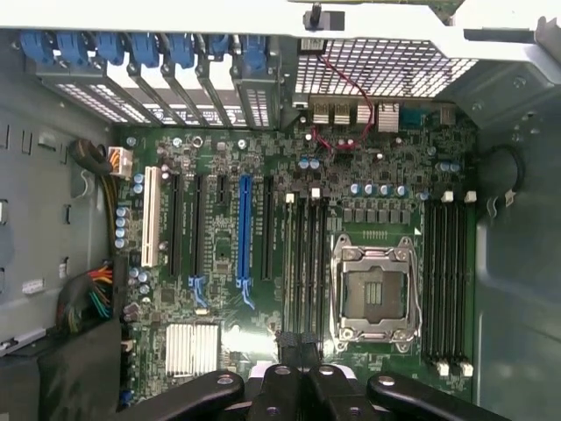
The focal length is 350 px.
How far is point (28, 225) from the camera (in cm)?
21.5
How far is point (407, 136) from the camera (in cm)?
31.5
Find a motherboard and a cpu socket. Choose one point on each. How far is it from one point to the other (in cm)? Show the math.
Motherboard: at (258, 236), depth: about 31.2 cm
Cpu socket: at (374, 285), depth: about 30.9 cm
Difference across the image: about 11.3 cm
Depth difference = 31.2 - 30.9 = 0.3 cm
Total distance = sqrt(difference across the image^2 + depth difference^2) = sqrt(11.3^2 + 0.3^2) = 11.3 cm
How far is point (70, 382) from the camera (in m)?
0.219
